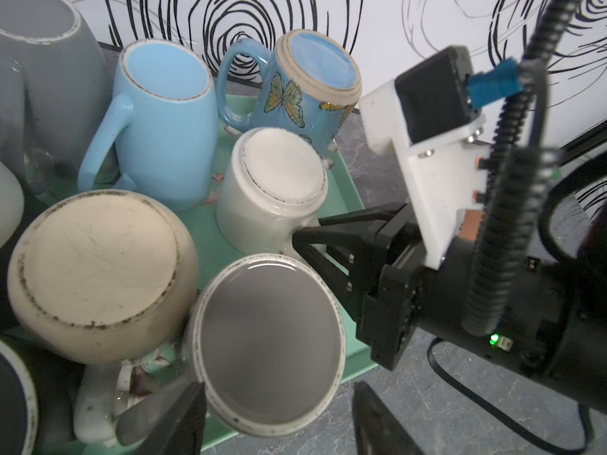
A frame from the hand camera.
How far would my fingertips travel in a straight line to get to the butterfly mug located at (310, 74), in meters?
The Euclidean distance from the gripper fingertips to the butterfly mug located at (310, 74) is 0.215 m.
